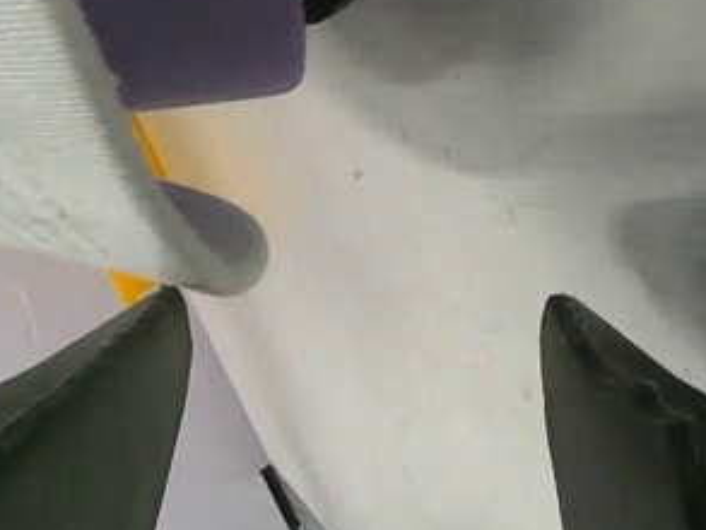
**Question:** Is the spot at pixel x=567, y=338 at a shallower depth than the spot at pixel x=357, y=523? Yes or no?
**Answer:** yes

**Question:** Camera-to-spot at pixel x=606, y=396 range, in inches?
**Answer:** 4.1 inches

**Question:** What's the z-distance of the spot at pixel x=659, y=280 from the camera, in inches?
**Answer:** 5.8 inches

**Question:** Who's closer to the camera, the spot at pixel x=531, y=369 or the spot at pixel x=275, y=502?
**Answer:** the spot at pixel x=531, y=369

**Question:** Depth reading at the spot at pixel x=516, y=246, in inches?
**Answer:** 7.5 inches

**Question:** Next, the distance between the spot at pixel x=275, y=502 and the spot at pixel x=357, y=523. Use inches.
**Answer:** 18.1 inches

